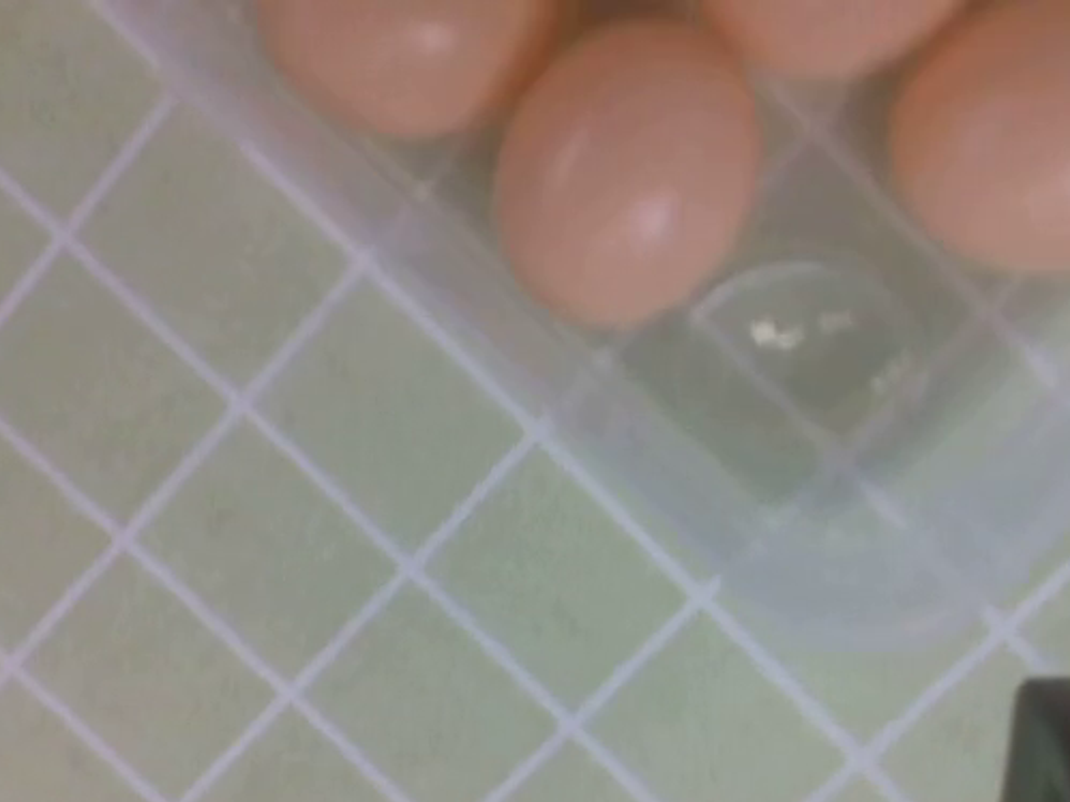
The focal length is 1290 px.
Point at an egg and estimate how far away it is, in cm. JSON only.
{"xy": [625, 172], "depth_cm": 22.3}
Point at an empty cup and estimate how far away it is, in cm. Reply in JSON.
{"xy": [798, 365], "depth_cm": 26.2}
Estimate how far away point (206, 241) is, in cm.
27.5
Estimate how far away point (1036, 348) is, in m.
0.259
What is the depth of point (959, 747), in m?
0.279
